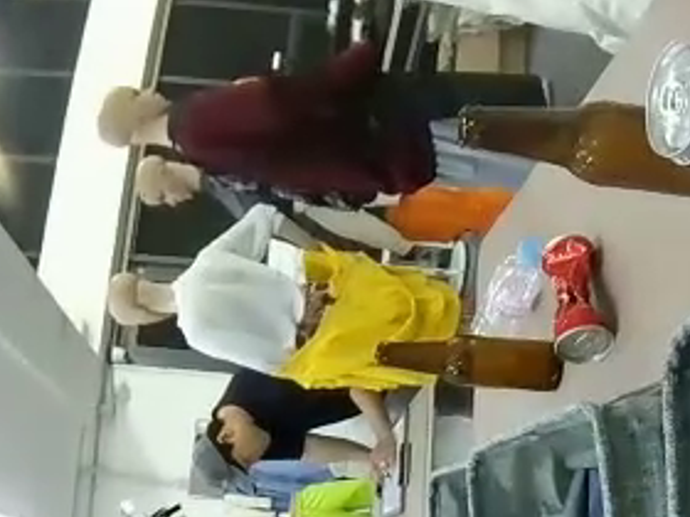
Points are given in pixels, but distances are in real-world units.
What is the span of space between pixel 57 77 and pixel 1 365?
7.631 feet

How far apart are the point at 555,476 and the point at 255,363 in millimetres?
2112

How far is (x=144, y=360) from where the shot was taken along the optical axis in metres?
5.58

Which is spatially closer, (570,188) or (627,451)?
(627,451)

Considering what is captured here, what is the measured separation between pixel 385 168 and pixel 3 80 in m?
3.66

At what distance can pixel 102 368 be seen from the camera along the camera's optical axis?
553.8 centimetres

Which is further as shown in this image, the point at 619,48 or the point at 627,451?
the point at 619,48

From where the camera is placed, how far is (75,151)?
18.470ft

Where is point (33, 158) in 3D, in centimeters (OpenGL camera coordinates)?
(-200.6, 66.9, -554.2)

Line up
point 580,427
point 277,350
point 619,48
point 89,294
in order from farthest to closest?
point 89,294 → point 277,350 → point 619,48 → point 580,427

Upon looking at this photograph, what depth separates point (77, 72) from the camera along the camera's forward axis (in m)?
5.68

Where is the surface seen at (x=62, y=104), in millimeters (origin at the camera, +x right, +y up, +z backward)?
(-1842, 1029, -5638)

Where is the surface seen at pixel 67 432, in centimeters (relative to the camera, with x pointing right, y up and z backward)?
(-164.7, -99.9, -505.9)

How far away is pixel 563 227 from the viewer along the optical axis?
0.94 m

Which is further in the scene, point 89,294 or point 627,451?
point 89,294

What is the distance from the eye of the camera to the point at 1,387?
13.309 feet

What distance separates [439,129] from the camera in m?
2.50

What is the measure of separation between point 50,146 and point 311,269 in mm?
3280

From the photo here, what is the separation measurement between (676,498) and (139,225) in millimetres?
5514

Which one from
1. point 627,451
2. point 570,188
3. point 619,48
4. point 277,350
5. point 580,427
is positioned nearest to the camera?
point 627,451

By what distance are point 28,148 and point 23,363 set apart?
1.73m

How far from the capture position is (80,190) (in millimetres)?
5593

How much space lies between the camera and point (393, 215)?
319.5cm
